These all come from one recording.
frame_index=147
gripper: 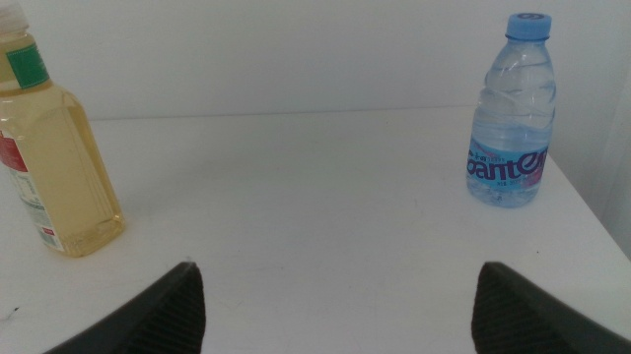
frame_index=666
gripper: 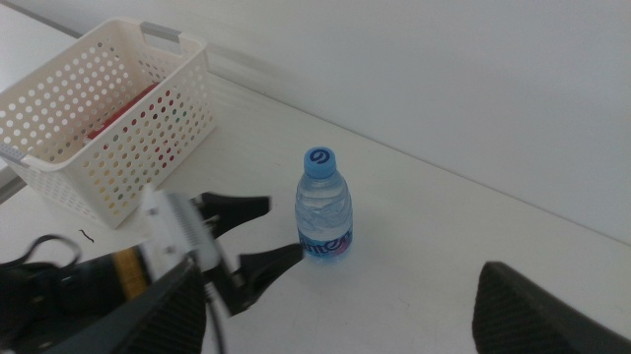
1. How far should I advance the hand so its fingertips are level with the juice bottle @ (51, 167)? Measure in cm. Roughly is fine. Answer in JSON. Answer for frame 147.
{"answer_cm": 22}
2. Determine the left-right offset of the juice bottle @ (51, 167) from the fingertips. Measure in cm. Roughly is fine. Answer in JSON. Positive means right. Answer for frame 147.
{"right_cm": -21}
